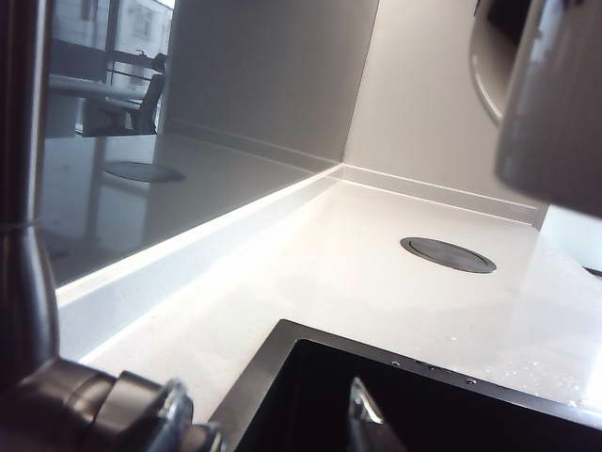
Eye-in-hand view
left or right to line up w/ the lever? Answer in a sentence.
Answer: Pretty sure it's left.
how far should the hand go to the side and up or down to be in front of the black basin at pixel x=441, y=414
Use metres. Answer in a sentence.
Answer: It needs 0.12 m to the right and 0.24 m down.
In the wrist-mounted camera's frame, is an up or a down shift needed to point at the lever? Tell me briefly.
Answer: Down, in the image.
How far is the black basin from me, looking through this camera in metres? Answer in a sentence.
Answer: I'd say 0.36 m.
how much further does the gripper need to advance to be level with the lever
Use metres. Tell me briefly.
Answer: 0.03 m forward.
